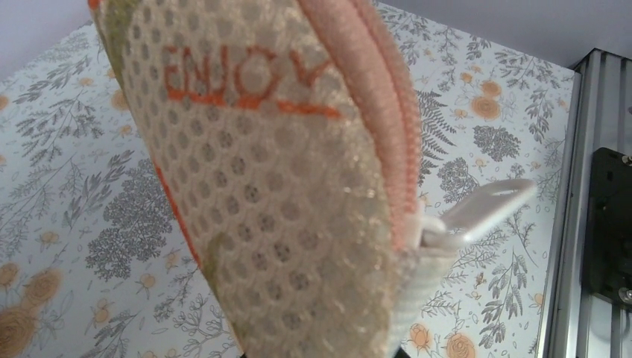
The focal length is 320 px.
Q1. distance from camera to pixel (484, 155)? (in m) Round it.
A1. roughly 0.41 m

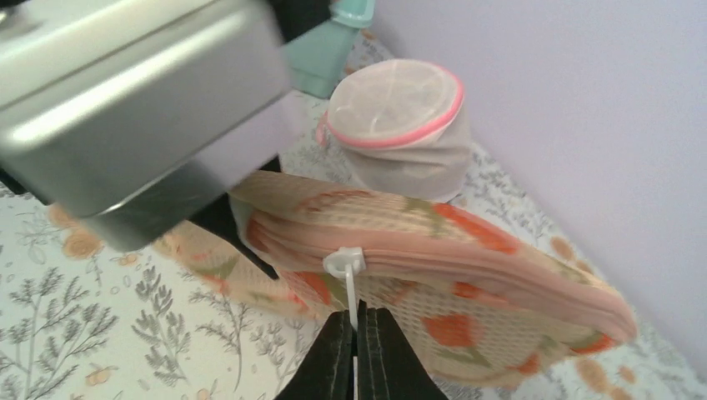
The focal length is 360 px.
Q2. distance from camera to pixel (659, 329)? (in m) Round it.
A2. roughly 0.48 m

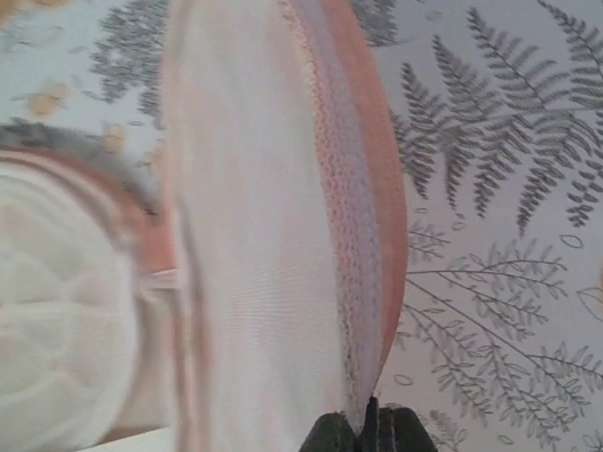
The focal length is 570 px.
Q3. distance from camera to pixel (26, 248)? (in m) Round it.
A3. roughly 0.28 m

